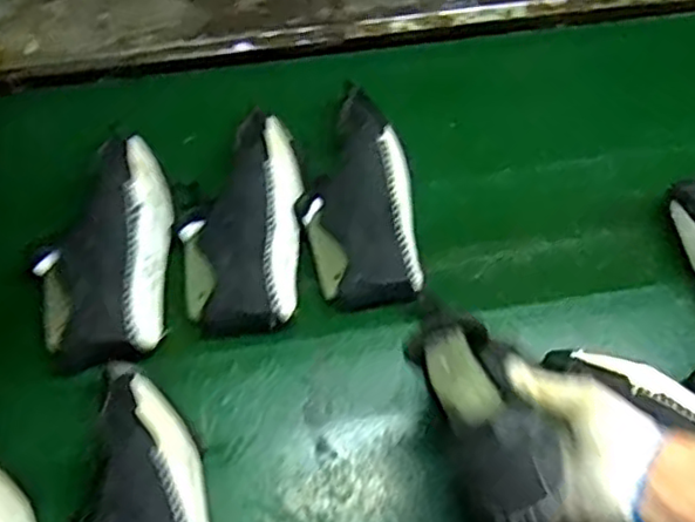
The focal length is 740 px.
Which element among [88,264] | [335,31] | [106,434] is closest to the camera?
[106,434]

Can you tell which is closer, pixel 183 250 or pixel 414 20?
pixel 183 250

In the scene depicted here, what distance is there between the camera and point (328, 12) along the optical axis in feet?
3.359

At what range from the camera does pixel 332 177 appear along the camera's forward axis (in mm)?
884

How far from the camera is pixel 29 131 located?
1026mm

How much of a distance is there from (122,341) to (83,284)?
0.078 metres

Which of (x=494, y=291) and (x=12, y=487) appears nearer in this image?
(x=12, y=487)

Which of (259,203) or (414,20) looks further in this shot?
(414,20)

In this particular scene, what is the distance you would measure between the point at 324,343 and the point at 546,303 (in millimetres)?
263

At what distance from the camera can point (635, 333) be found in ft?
2.754

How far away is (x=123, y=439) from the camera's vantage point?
70.5cm

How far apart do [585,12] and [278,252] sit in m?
0.568

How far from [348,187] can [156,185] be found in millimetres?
226

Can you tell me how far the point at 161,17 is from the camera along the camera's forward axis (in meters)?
1.009

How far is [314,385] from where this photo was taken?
0.825m

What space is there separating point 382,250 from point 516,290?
0.170m

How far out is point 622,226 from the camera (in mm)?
876

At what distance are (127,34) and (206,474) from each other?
589 millimetres

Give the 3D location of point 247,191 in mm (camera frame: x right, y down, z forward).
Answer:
(-111, -77, 833)

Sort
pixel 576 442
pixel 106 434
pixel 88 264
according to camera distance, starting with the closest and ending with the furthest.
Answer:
1. pixel 576 442
2. pixel 106 434
3. pixel 88 264

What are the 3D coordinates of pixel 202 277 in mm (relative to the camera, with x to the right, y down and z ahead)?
(-164, 19, 846)

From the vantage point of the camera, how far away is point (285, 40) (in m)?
0.988

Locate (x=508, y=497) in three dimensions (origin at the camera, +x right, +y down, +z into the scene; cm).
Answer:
(11.5, 17.0, 52.0)
